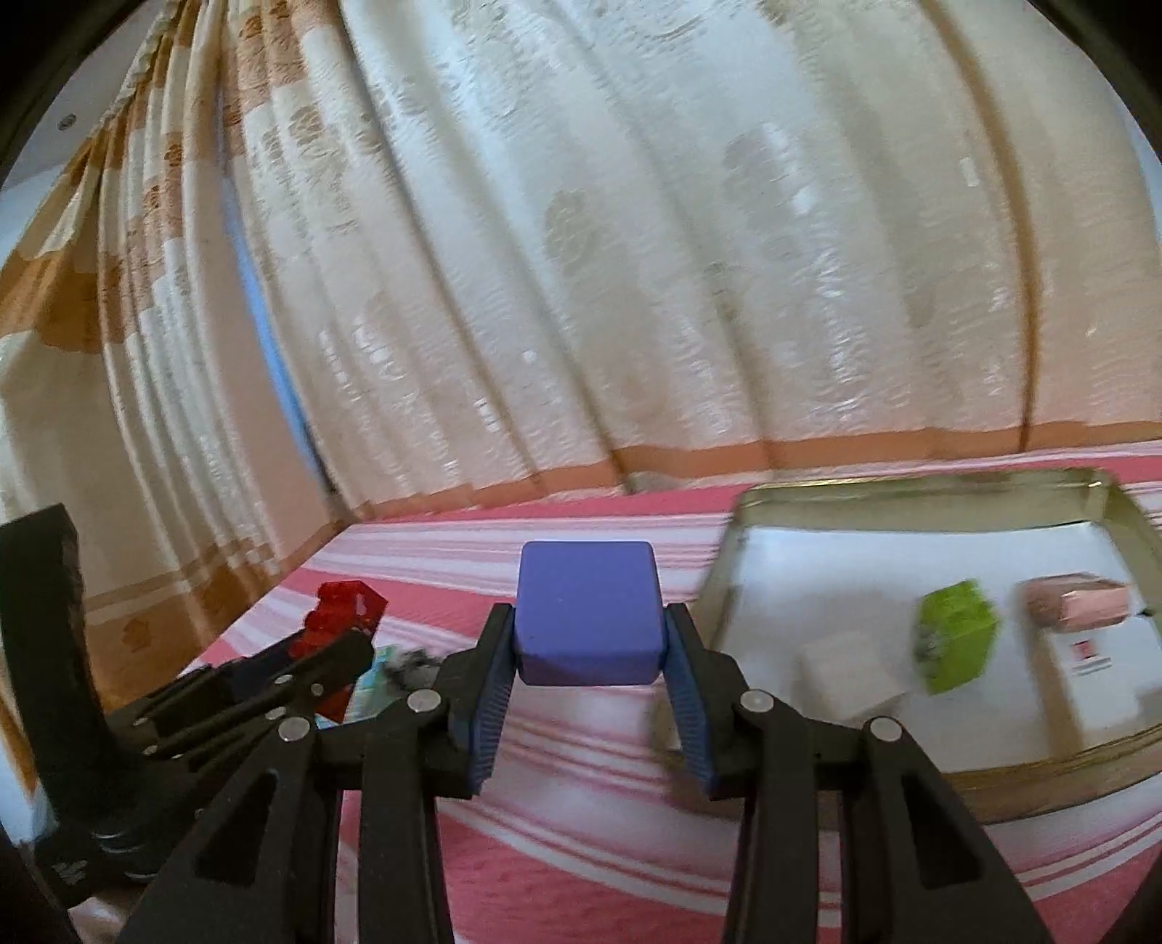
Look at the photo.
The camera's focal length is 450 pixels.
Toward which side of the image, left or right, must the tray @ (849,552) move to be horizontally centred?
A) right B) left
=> B
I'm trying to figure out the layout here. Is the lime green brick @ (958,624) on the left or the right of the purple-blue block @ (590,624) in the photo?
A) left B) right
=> B
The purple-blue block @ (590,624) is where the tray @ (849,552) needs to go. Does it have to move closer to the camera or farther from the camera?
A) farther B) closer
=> B
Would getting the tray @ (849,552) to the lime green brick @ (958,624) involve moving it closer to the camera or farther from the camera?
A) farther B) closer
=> B
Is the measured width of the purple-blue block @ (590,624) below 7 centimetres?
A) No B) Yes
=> B
